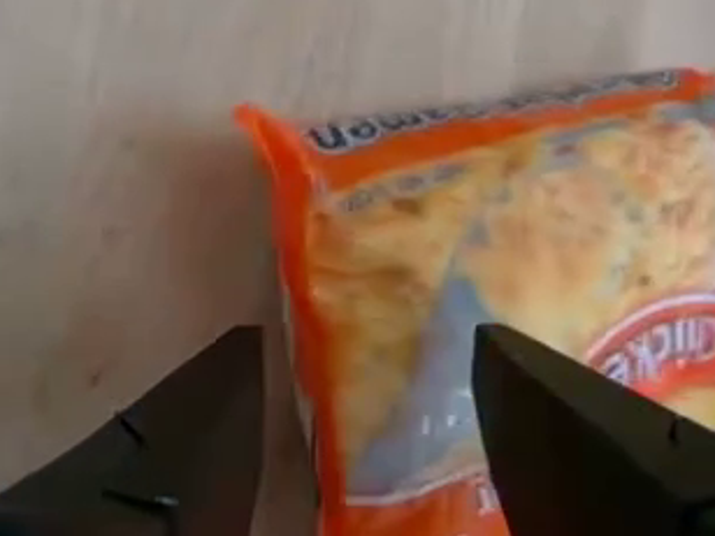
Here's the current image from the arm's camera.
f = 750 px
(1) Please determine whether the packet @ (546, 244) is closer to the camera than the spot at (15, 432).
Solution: No
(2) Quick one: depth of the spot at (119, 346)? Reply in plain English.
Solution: The spot at (119, 346) sits about 11.1cm away.
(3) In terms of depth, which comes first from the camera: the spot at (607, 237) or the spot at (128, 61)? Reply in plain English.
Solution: The spot at (128, 61), it seems.
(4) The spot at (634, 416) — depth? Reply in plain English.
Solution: 7.7cm from the camera.
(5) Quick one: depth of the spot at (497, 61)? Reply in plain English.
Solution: It's 16.1cm away.
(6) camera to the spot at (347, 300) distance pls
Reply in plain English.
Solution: That's 10.6cm.
